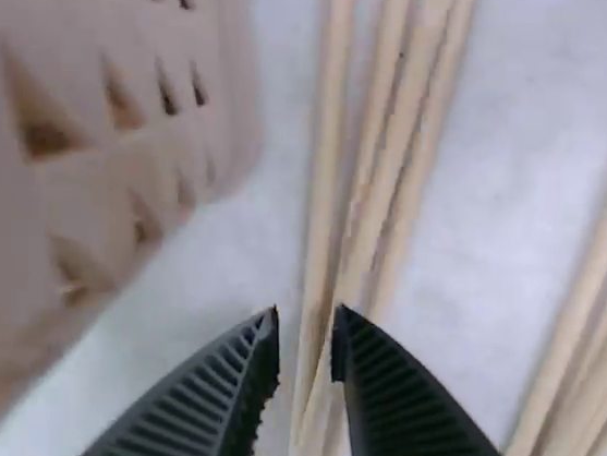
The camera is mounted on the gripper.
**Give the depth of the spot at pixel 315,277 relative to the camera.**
That's 12.8 centimeters.

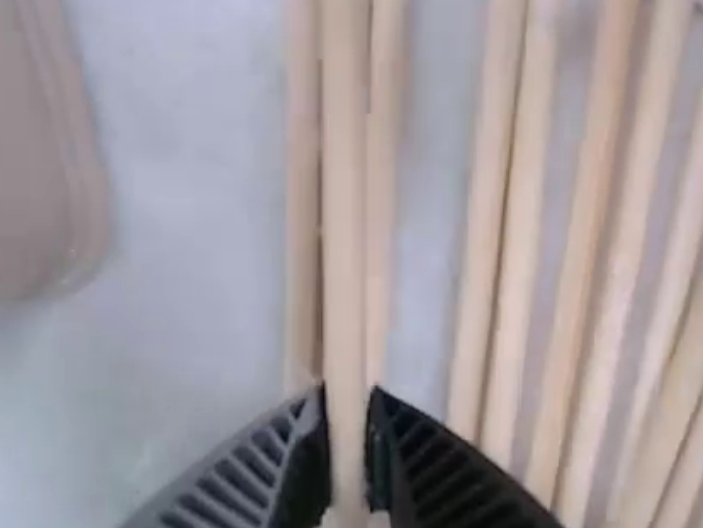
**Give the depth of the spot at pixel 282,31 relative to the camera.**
That's 11.9 centimeters.

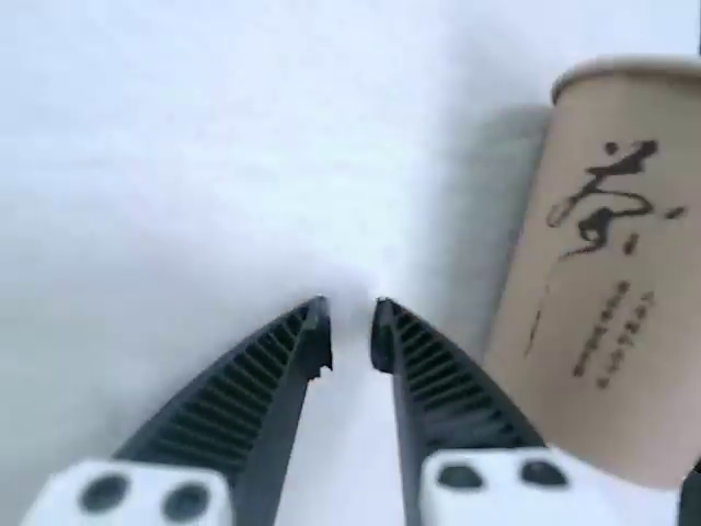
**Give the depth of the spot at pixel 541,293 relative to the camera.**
That's 14.1 centimeters.

